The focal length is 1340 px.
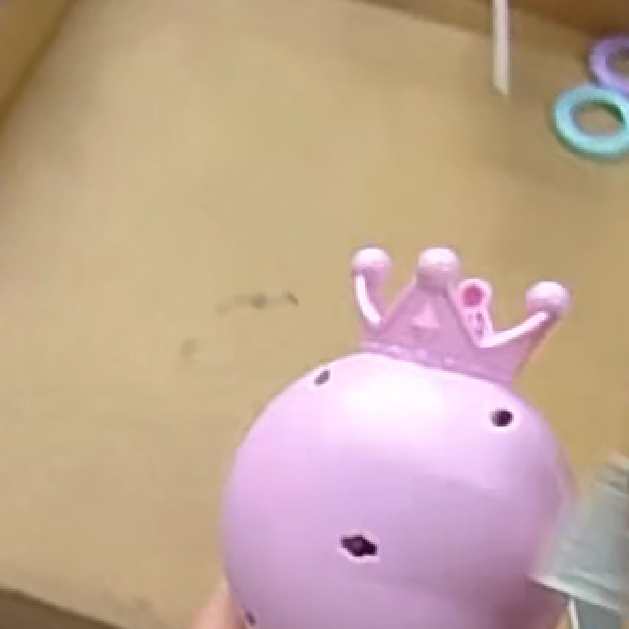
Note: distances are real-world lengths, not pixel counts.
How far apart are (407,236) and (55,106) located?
0.17 metres

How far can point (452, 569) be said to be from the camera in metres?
0.30

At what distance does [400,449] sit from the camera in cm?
30.9

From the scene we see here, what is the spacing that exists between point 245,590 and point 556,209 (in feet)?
1.00

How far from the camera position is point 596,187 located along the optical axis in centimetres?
58.5

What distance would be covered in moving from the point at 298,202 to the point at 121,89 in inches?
3.89

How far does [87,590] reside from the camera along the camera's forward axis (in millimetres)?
416

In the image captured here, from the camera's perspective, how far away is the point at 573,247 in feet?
1.87

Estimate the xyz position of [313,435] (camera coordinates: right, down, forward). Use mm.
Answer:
(0, 29, 318)

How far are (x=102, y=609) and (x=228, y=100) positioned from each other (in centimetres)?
26.0

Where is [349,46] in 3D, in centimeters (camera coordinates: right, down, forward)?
(1.5, -12.0, 61.1)

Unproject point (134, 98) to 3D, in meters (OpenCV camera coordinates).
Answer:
(-0.079, -0.094, 0.594)

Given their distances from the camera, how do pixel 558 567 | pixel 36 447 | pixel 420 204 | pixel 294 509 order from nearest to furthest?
pixel 558 567 < pixel 294 509 < pixel 36 447 < pixel 420 204

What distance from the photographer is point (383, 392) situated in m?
0.32

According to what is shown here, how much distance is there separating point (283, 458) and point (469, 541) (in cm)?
5.0

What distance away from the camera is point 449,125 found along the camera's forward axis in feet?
1.95

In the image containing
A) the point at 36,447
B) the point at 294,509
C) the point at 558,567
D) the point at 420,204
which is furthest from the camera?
the point at 420,204

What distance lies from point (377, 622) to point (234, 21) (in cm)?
37.6

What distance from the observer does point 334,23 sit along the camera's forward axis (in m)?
0.62

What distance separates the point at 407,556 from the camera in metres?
0.30

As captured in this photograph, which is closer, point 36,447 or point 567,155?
point 36,447

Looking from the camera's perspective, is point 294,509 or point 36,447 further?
point 36,447

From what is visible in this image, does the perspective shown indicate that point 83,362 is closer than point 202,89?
Yes
